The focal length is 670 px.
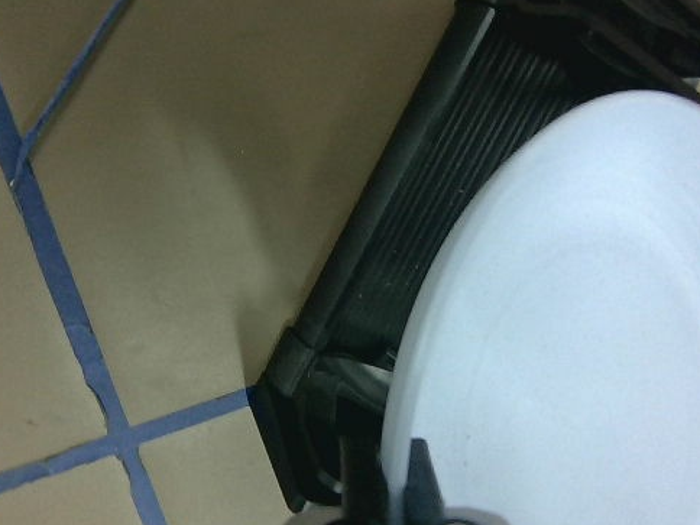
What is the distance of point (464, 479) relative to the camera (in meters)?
0.194

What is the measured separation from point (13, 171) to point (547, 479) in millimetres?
210

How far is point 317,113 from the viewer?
0.885ft

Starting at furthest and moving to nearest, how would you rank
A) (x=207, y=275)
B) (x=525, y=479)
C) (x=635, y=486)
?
1. (x=207, y=275)
2. (x=635, y=486)
3. (x=525, y=479)

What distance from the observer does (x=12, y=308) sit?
0.254m

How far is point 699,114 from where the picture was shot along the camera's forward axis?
0.638 ft

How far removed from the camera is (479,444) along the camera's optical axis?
0.198 m

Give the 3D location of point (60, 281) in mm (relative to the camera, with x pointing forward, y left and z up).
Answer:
(257, 112, -7)

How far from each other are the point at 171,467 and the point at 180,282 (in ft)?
0.295

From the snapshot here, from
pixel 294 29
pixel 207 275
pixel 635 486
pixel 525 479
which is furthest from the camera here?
pixel 207 275

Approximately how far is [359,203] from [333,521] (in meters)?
0.178

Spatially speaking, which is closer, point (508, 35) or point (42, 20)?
point (42, 20)

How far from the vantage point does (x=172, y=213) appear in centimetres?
26.3

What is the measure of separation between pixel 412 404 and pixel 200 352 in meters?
0.154

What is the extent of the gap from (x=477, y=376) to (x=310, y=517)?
86 mm

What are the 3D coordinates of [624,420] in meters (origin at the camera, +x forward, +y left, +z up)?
(0.226, -0.090, -0.052)

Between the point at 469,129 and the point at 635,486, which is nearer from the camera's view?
the point at 635,486

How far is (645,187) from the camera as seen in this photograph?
204 millimetres

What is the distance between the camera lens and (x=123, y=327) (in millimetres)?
272

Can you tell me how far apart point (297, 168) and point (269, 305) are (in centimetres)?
6.1

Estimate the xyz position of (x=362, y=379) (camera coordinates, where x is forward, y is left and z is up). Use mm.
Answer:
(288, -5, -50)

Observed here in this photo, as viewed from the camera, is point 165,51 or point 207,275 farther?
point 207,275

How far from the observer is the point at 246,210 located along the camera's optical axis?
0.273m
